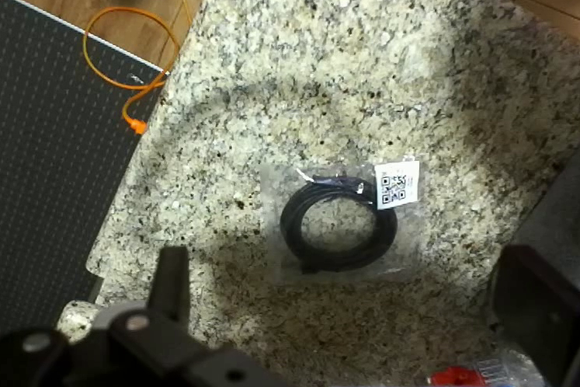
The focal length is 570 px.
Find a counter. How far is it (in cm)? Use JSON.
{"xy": [331, 17], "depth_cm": 56.2}
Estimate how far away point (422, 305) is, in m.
0.73
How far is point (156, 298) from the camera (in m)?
0.13
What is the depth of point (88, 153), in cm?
159.4
